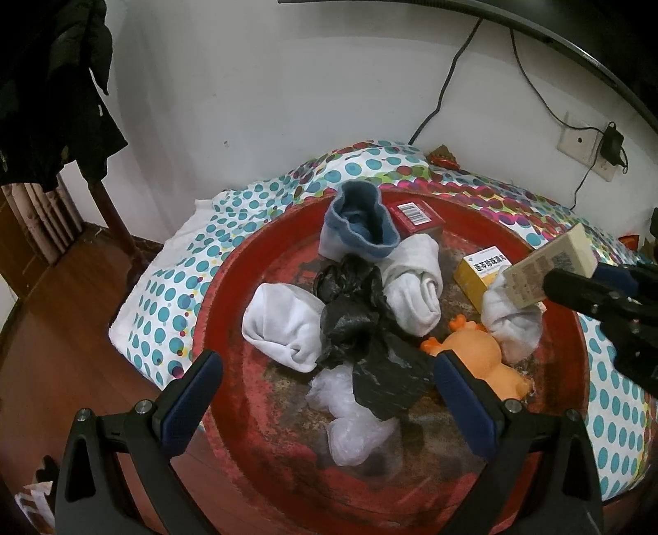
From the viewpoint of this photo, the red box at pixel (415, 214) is 22.5 cm away.
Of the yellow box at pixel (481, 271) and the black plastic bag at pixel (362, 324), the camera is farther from the yellow box.
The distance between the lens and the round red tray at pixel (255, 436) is 14.1 cm.
